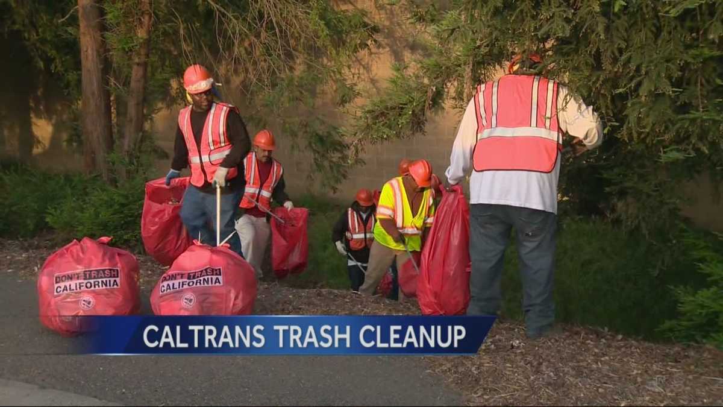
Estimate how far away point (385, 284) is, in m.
8.180
